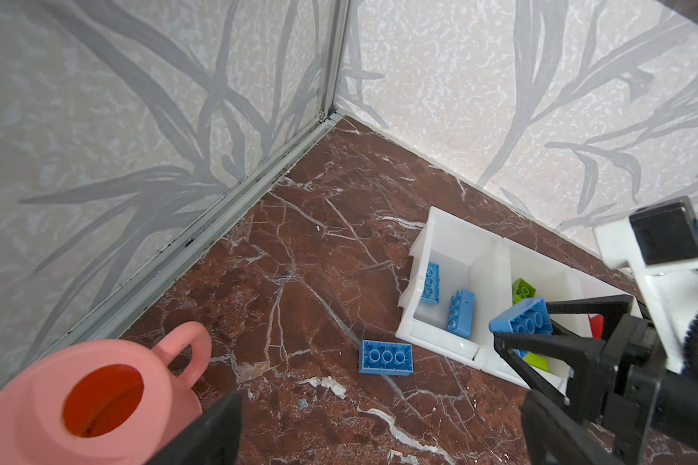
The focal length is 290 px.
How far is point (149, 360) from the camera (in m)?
0.198
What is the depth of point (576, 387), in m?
0.188
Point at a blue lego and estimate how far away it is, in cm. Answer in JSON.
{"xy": [432, 292], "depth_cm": 43.0}
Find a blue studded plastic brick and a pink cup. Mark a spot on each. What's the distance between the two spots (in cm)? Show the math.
Blue studded plastic brick: pixel (386, 358), depth ≈ 35.6 cm
Pink cup: pixel (49, 415), depth ≈ 16.9 cm
Offset in the image plane ≈ 20.6 cm
Depth offset = 35.6 − 16.9 = 18.7 cm
Straight-line distance = √(offset in the image plane² + depth offset²) = √(20.6² + 18.7²) = 27.8 cm
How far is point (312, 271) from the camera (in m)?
0.406
